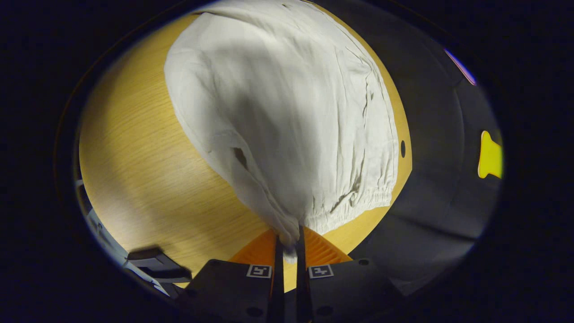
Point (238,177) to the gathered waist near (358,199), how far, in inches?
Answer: 6.7 inches
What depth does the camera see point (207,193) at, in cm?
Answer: 10.2 centimeters
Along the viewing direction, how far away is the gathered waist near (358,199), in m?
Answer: 0.187 meters
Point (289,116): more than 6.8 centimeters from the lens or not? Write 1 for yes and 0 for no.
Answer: 1
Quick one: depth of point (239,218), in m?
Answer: 0.116 meters
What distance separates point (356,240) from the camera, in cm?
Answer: 22.8 centimeters
